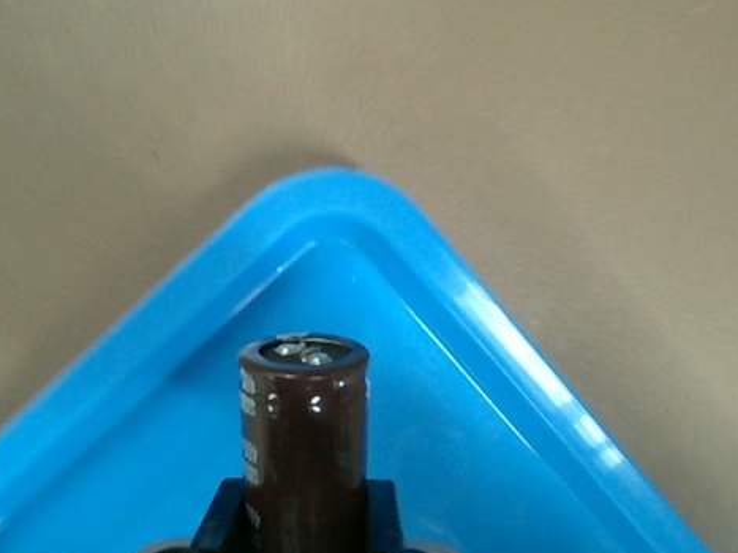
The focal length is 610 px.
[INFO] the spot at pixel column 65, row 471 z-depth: 0.23 m
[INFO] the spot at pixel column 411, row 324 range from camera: 0.23 m
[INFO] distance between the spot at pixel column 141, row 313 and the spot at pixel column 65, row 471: 0.09 m
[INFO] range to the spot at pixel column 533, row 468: 0.24 m
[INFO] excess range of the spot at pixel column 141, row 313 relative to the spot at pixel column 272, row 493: 0.06 m
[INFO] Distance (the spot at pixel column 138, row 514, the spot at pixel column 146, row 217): 0.12 m
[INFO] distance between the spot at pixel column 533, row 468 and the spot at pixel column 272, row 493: 0.14 m
